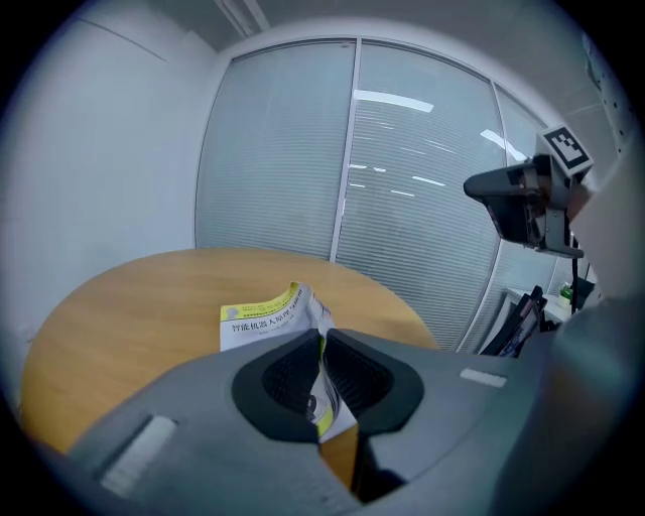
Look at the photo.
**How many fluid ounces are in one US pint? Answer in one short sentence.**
One US pint contains 16 US fluid ounces.

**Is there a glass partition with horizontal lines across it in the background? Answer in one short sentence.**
Yes, there is a glass partition with horizontal lines behind the table.

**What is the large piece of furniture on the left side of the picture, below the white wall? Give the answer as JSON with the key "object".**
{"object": "wooden table"}

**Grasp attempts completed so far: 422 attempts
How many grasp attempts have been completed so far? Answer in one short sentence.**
422 grasp attempts have been completed so far.

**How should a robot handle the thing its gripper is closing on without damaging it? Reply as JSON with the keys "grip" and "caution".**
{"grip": "pinch gently with light force", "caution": "move slowly so the paper does not tear or crease"}

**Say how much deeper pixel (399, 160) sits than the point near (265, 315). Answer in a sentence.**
Seen from the camera, pixel (399, 160) lies further off than the point near (265, 315) by about 44.4 centimeters.

